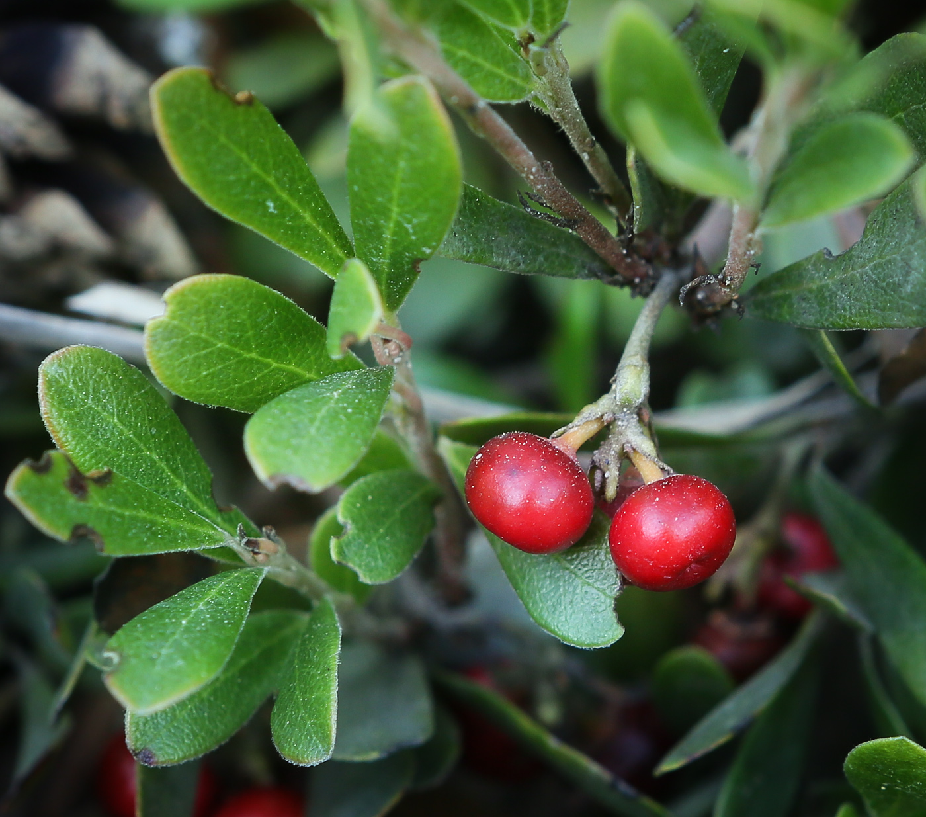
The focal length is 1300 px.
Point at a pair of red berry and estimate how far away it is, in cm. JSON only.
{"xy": [564, 511], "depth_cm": 8.9}
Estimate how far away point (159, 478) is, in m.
0.095
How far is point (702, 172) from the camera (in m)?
0.072
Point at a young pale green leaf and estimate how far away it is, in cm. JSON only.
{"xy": [403, 183], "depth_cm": 8.6}
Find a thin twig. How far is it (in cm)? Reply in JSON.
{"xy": [579, 128], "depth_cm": 9.4}
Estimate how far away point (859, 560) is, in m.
0.122
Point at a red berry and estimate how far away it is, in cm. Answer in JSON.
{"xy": [530, 492], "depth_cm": 8.9}
